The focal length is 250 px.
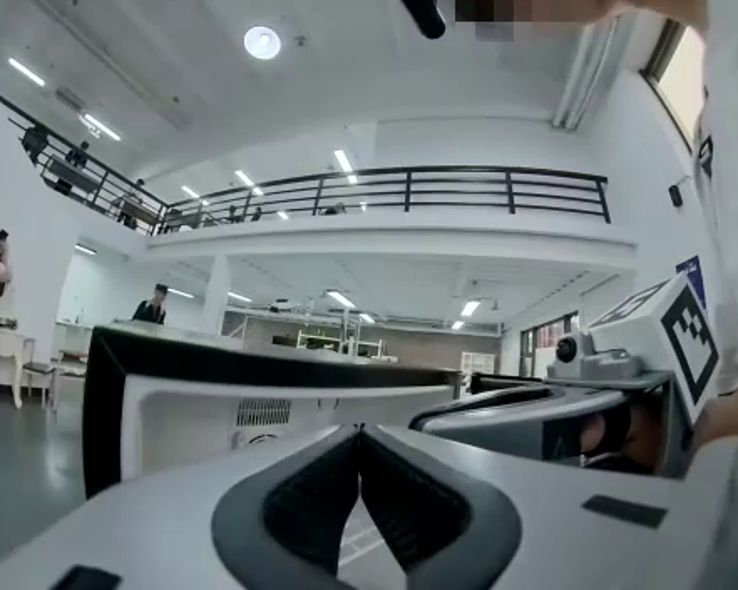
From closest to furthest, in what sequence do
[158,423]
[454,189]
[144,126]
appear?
1. [158,423]
2. [454,189]
3. [144,126]

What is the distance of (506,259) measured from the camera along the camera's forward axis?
2535 mm

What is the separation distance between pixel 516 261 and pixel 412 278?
1.453 m

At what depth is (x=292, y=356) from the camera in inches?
6.76

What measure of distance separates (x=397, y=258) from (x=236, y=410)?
2.597m

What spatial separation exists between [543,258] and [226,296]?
391.7 centimetres

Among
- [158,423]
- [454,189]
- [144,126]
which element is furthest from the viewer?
[144,126]

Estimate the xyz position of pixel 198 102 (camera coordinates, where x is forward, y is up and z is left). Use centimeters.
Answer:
(339.8, 354.9, 305.3)

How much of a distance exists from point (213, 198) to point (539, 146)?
5.204 meters

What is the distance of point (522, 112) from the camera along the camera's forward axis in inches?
113.60

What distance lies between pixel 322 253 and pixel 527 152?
9.893 ft

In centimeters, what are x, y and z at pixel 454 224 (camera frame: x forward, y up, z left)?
(250.9, 72.6, -88.3)

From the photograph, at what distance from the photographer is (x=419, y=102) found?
10.377 ft

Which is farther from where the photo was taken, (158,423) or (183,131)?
(183,131)

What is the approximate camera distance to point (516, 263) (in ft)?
8.464

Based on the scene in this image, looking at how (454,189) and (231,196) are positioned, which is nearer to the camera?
(454,189)

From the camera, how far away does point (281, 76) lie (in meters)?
3.176

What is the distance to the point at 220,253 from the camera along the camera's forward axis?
10.557ft

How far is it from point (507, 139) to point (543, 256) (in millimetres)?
1850

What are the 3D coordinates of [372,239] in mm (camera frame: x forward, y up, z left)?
(2737, 607, -40)

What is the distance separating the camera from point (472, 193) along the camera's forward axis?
283.2 centimetres

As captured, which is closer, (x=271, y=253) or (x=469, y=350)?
(x=271, y=253)

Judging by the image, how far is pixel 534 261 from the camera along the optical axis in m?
2.398
